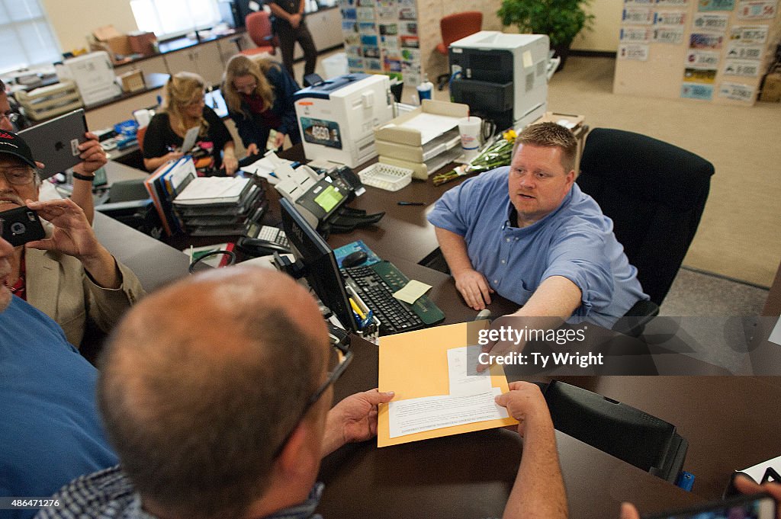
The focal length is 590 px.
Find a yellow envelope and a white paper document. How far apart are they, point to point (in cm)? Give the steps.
Yellow envelope: at (427, 376), depth ≈ 111.5 cm
White paper document: at (443, 412), depth ≈ 104.3 cm
Difference in the image plane ≈ 5.6 cm
Depth difference = 111.5 - 104.3 = 7.2 cm
Distance = sqrt(difference in the image plane^2 + depth difference^2) = sqrt(5.6^2 + 7.2^2) = 9.1 cm
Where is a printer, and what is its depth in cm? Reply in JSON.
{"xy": [500, 76], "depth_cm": 224.7}
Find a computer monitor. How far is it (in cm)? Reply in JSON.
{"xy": [317, 264], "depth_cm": 130.7}
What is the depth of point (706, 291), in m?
2.232
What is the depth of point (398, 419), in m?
1.048
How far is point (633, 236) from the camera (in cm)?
164.2
